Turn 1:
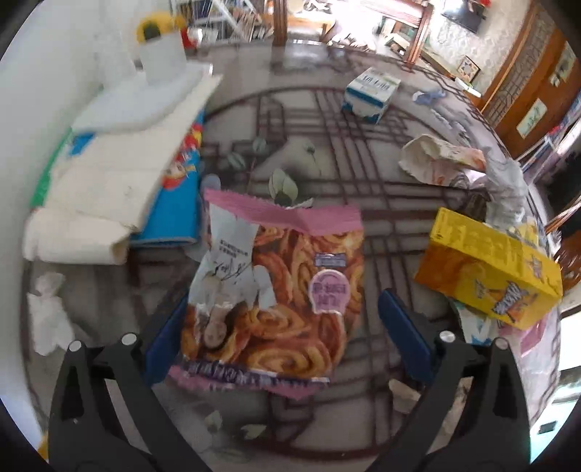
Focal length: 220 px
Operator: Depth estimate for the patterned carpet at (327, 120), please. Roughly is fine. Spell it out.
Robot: Twenty-four centimetres
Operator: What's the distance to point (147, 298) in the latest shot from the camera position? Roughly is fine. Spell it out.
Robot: Fourteen centimetres
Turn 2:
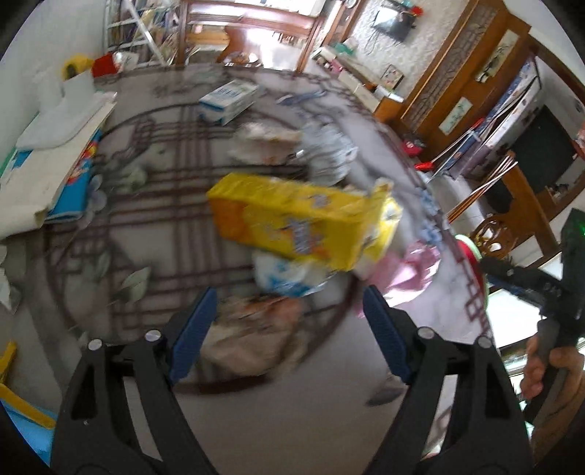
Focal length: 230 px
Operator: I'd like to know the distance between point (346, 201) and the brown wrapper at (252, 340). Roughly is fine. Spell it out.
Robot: Twelve centimetres
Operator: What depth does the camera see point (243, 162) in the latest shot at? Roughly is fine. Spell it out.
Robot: Twenty-nine centimetres
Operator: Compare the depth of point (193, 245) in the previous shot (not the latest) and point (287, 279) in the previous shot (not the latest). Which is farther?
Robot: Point (193, 245) in the previous shot (not the latest)
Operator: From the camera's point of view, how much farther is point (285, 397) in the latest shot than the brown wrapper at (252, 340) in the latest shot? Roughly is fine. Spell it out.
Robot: Three centimetres
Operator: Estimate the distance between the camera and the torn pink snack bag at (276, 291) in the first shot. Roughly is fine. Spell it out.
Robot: Ten centimetres
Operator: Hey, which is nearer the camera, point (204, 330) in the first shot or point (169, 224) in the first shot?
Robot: Point (204, 330) in the first shot
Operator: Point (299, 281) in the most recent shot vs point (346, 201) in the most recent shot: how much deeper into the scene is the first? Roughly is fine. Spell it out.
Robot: Three centimetres
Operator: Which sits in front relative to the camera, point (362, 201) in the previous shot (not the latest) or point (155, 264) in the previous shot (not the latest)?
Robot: Point (155, 264) in the previous shot (not the latest)
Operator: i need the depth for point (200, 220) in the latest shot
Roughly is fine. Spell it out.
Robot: Twenty-three centimetres
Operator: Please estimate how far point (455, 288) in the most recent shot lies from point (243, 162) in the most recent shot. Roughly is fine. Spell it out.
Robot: Thirty-nine centimetres
